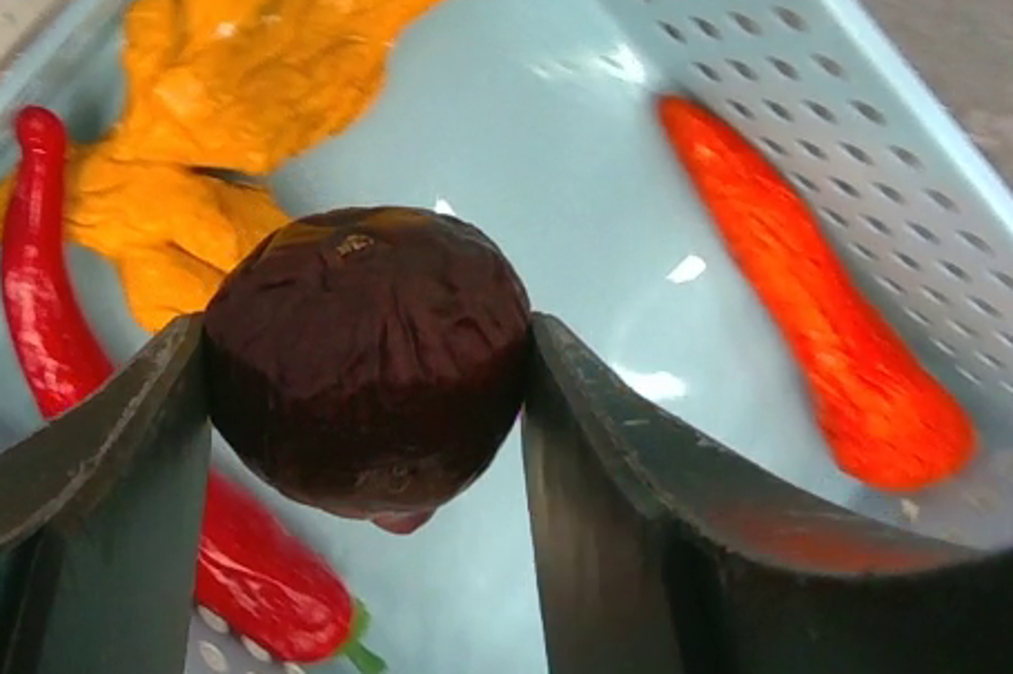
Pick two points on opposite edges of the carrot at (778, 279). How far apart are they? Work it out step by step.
Physical size ≈ 13.1 cm
Edge pixels: (666, 134), (936, 482)
Size in the image = √((936 − 666)² + (482 − 134)²) = 440 px
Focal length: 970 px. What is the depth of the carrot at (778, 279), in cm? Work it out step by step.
Distance = focal length × physical size ÷ size in the image = 970 × 13.1 ÷ 440 = 28.9 cm
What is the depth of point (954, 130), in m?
0.202
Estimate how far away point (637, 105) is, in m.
0.273
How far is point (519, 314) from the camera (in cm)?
13.5
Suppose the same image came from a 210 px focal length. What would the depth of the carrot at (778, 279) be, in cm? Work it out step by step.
Distance = focal length × physical size ÷ size in the image = 210 × 13.1 ÷ 440 = 6.3 cm
